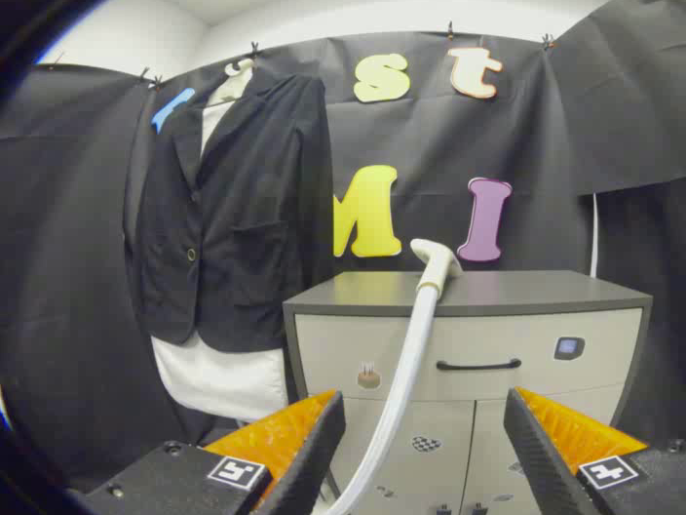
Of the grey cabinet at [470, 375] and the dark jacket at [236, 209], which has the smaller depth?

The grey cabinet

Say how far the dark jacket at [236, 209] is from the grey cabinet at [470, 375]. Report lengths in centimeters.

47.9 cm

How much further from the lens than the spot at [413, 377] is the spot at [496, 156]? Report lengths in centimeters.

57.9 cm

Distance between the spot at [669, 219] and the spot at [672, 161] please
Report lengths in centimeters.

18.2 cm

